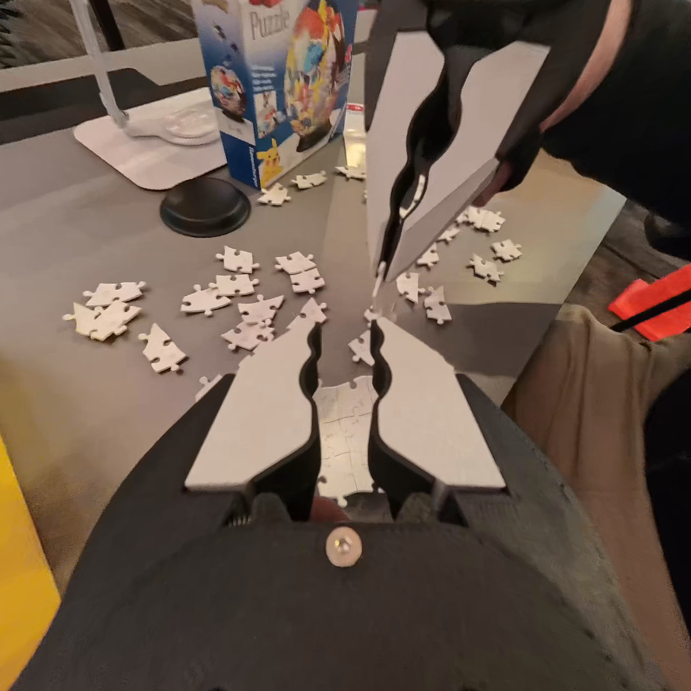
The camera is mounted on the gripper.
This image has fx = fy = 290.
Prompt: How long would a straight line from the spot at (x=179, y=89) to the spot at (x=162, y=217) be in mm?
Response: 294 millimetres.

Prompt: Give an estimate of the distance between the spot at (x=610, y=426) and the spot at (x=310, y=483). (in mm)
Response: 321 millimetres.

Prompt: In the actual world, the spot at (x=14, y=518) is how far from the spot at (x=250, y=382) in mm?
Response: 184 millimetres.

Prompt: Depth of the spot at (x=310, y=483) from the viewer in mm?
Response: 75 millimetres.

Prompt: Which is the more distant of the spot at (x=250, y=382) and the spot at (x=260, y=168)?
Response: The spot at (x=260, y=168).

Prompt: Depth check: is the spot at (x=179, y=89) in front of the spot at (x=162, y=217) from the camera's point of view? Write 1 for yes and 0 for no.
Response: 0

Prompt: Need to know the nearer one: the spot at (x=14, y=518) or the spot at (x=610, y=426).
Response: The spot at (x=14, y=518).

